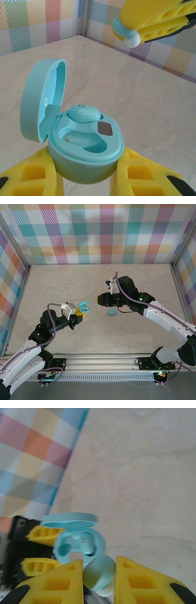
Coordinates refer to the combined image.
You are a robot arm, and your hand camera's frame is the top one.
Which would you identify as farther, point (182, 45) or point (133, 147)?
point (182, 45)

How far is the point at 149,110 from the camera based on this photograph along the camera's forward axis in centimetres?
46.0

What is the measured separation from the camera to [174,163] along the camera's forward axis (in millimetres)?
340

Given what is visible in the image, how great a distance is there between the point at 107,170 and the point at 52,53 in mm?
630

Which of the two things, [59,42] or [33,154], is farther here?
[59,42]

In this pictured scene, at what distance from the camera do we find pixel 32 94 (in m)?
0.06

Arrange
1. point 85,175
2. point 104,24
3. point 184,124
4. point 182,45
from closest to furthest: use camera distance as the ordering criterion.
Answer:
point 85,175 < point 184,124 < point 182,45 < point 104,24

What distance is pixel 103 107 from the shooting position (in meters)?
0.44

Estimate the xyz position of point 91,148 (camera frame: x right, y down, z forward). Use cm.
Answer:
(-0.3, 2.6, 8.1)

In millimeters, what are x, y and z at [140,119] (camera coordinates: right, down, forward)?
(110, 56, 425)

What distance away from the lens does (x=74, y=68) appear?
571mm

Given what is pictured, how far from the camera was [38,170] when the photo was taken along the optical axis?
6.6 centimetres

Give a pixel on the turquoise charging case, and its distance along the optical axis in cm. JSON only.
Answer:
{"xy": [85, 152], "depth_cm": 6.8}

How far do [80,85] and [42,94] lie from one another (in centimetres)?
44.1

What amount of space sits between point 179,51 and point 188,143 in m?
0.45

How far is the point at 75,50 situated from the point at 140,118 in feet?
1.41

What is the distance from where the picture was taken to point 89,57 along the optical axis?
66.5cm

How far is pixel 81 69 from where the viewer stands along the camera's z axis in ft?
1.89
